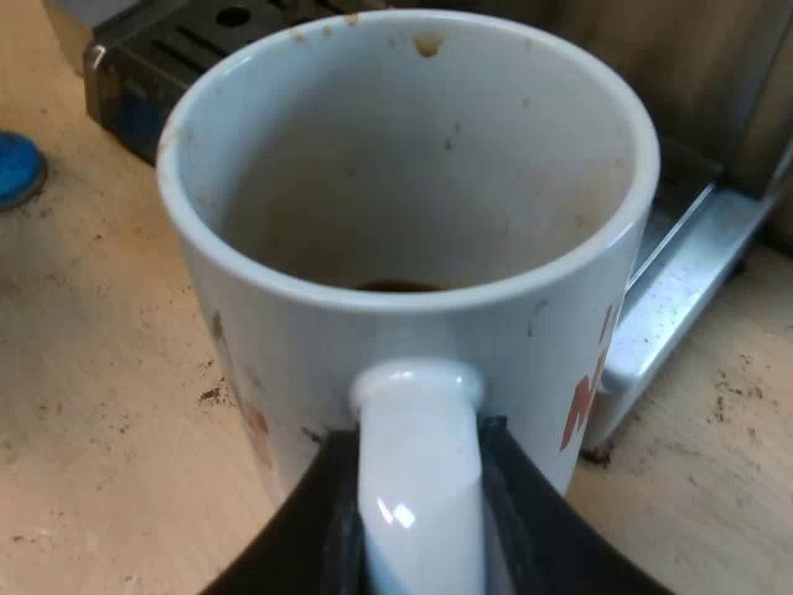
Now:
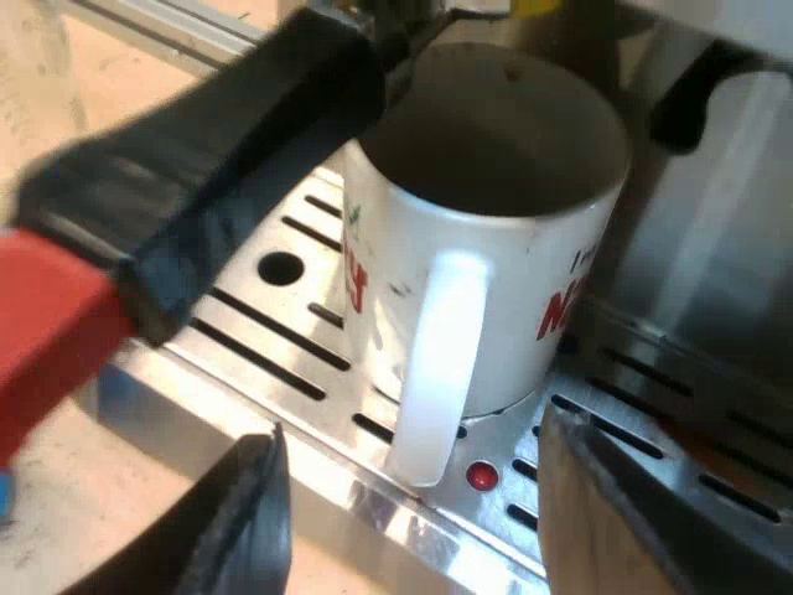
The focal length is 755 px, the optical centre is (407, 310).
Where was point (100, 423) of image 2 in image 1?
[119, 141]
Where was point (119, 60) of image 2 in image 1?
out of view
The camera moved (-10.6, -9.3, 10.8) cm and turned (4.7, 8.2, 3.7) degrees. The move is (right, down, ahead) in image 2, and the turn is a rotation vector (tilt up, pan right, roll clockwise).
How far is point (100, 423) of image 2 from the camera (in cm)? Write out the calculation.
Same point in image 1: (119, 141)
Lens distortion: small
Corrected for the turn = (119, 141) rotated by (-4.7, -8.2, -3.7) degrees = (-17, 219)
Parallax in y = 219 − 423 = -204 px
Pixels from centre = 219 − 310 = -91 px
Depth = (focal length × move down − pixels from centre × move ahead) / parallax = (755 × (-9.3) − (-91) × 10.8) / (-204) = (-7021.5 − (-982.8)) / (-204) = -6038.7 / (-204) = 29.6 cm
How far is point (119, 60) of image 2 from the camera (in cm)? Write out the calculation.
Same point in image 1: out of view, so can't triangulate
Estimated depth ≈ 46.7 cm
